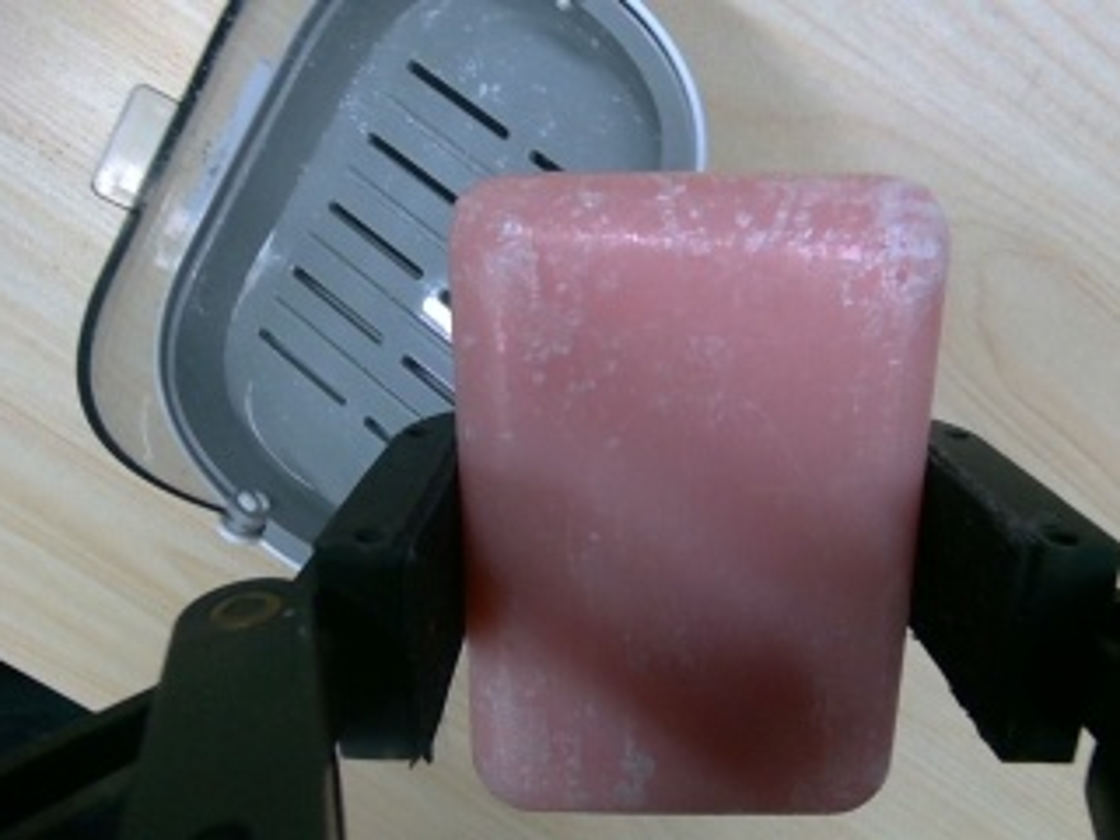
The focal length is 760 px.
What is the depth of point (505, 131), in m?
0.147
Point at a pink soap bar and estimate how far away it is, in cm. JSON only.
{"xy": [701, 309], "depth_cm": 7.5}
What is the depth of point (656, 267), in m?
0.074
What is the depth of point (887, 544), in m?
0.081
